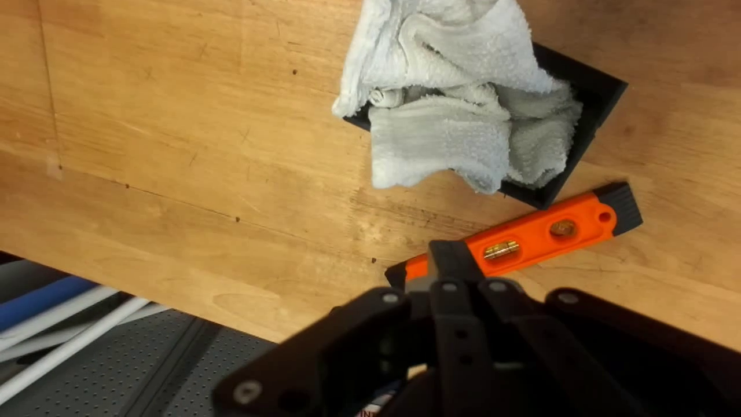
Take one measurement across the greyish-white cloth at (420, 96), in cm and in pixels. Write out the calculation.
True span ≈ 12.8 cm
Edge pixels: (339, 96), (571, 96)
Span in the image = 571 - 339 = 232 px
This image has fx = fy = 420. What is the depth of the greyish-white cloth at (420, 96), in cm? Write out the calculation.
Depth = focal length * true span / span in the image = 420 * 12.8 / 232 = 23.2 cm
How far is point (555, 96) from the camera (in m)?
0.23
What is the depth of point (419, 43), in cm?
21.8
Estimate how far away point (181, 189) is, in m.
0.46
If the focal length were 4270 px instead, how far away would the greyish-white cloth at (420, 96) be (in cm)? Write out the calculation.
Depth = focal length * true span / span in the image = 4270 * 12.8 / 232 = 235.6 cm
